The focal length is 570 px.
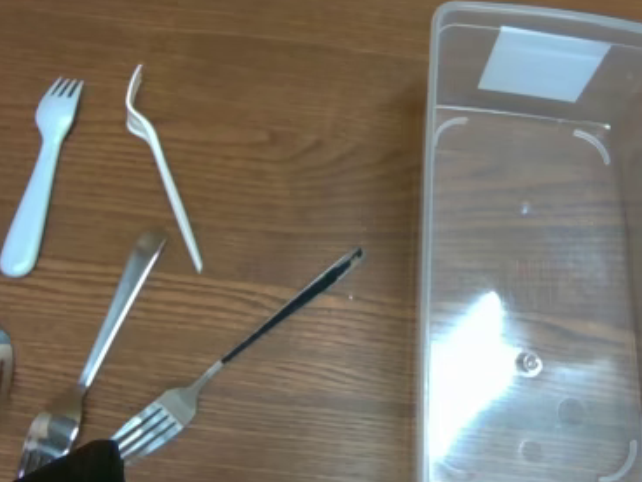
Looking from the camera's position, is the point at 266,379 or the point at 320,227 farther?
the point at 320,227

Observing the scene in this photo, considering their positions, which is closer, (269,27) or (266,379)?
(266,379)

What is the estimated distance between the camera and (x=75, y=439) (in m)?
0.361

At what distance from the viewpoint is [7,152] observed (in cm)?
43.9

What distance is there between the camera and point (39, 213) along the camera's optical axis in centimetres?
41.6

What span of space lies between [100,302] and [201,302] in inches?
2.54

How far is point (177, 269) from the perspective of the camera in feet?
1.324

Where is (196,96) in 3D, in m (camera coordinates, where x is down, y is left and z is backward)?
(-0.110, 0.093, -0.459)

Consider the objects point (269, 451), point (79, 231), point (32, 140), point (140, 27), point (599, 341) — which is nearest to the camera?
point (269, 451)

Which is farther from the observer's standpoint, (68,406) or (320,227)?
(320,227)

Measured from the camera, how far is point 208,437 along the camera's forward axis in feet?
1.183

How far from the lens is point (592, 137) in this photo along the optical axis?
0.445 m

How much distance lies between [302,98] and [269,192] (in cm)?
8.7

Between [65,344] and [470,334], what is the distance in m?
0.265

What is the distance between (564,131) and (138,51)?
0.346 metres

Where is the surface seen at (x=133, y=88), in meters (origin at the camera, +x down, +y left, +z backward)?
(-0.115, 0.139, -0.460)

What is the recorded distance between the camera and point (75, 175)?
432mm

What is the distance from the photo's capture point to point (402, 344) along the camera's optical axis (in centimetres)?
38.2

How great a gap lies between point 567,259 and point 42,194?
0.378 meters

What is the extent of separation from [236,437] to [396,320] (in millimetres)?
128

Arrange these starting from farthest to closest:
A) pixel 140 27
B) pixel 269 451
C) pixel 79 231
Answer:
1. pixel 140 27
2. pixel 79 231
3. pixel 269 451

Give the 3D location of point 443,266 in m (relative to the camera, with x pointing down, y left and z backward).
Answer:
(0.018, -0.090, -0.403)

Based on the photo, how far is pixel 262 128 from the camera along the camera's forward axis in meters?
0.448
